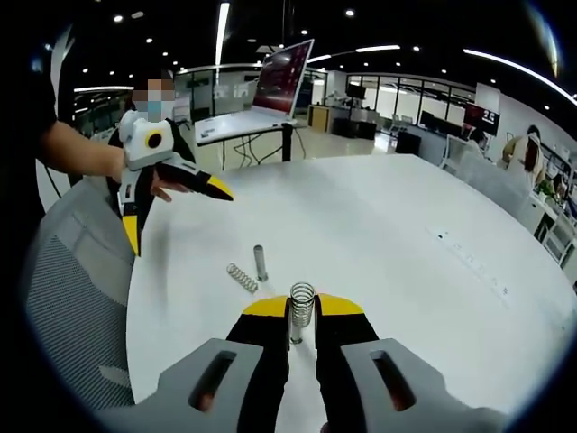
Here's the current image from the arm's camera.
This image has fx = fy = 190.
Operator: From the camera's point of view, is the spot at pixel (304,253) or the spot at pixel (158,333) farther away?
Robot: The spot at pixel (304,253).
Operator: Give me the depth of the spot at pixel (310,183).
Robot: Approximately 50.4 centimeters.
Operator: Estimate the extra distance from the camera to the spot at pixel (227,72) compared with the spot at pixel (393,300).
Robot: Approximately 405.1 centimeters.
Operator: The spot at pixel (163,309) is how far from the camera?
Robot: Approximately 18.3 centimeters.
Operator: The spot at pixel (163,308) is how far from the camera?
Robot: Approximately 18.6 centimeters.
